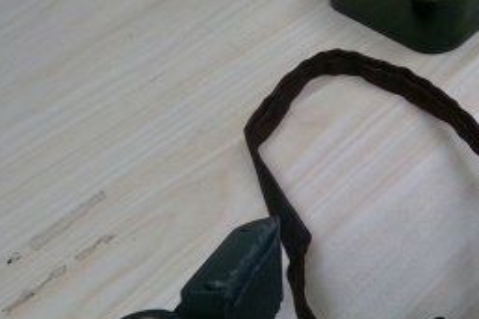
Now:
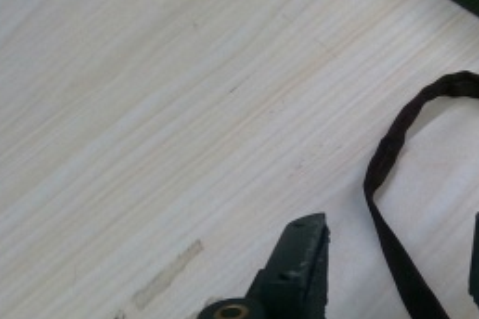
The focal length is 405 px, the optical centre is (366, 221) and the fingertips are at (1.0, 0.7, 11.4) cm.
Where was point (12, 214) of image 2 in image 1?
out of view
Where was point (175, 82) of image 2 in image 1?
[105, 76]
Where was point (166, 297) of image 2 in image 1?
[62, 238]
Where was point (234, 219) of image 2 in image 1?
[137, 173]
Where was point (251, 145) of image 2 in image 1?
[162, 117]
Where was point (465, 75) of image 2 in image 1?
[336, 52]
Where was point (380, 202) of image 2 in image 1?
[264, 152]
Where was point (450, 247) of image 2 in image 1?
[318, 182]
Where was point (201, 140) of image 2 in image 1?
[120, 116]
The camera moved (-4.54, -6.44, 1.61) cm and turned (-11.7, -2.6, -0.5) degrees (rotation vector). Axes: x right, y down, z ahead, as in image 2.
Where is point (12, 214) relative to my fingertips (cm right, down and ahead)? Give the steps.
Same point in image 1: out of view, so can't triangulate
Depth ≈ 20.1 cm
Right of the camera ≈ -17.8 cm
Down from the camera ≈ -0.3 cm
Offset = (right, down, depth) - fingertips = (-17.8, -0.3, 20.1) - (1.0, 0.7, 11.4) = (-18.8, -1.0, 8.7) cm
Is that point where the fingertips would close? no
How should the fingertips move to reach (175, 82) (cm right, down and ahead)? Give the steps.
Same point in image 1: (105, 76)
Lens distortion: small
Corrected for the turn = (105, 76) rotated by (11.7, 2.6, 0.5) degrees = (107, -23)
Parallax in y = -23 - 82 = -105 px
Pixels from centre = -23 - 221 = -244 px
Depth = (focal length × move down - pixels from centre × move ahead) / parallax = (405 × (-6.44) - (-244) × 1.61) / (-105) = (-2608.2 - (-392.84)) / (-105) = -2215.36 / (-105) = 21.1 cm
Right of the camera = (x - centre x) × depth / focal length = (175 - 366) × 21.1 / 405 = -10.0 cm
Down from the camera = (y - centre y) × depth / focal length = (82 - 221) × 21.1 / 405 = -7.2 cm
Offset = (right, down, depth) - fingertips = (-10.0, -7.2, 21.1) - (1.0, 0.7, 11.4) = (-11.0, -7.9, 9.7) cm
Is that point where the fingertips would close? no
